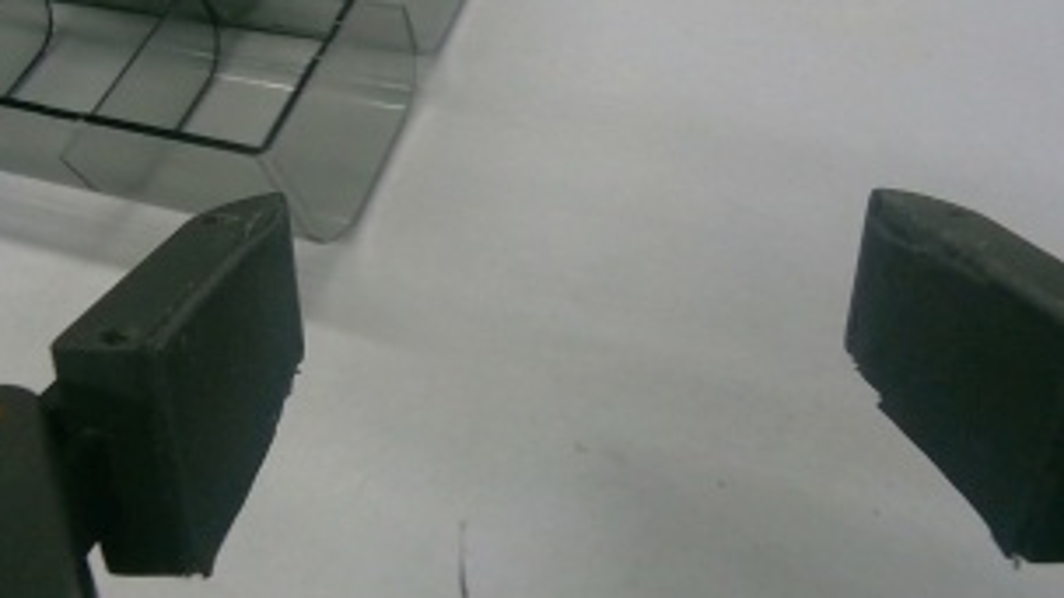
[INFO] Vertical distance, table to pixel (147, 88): 2 cm
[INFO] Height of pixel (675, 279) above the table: 0 cm
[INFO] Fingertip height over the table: 5 cm
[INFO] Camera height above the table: 15 cm
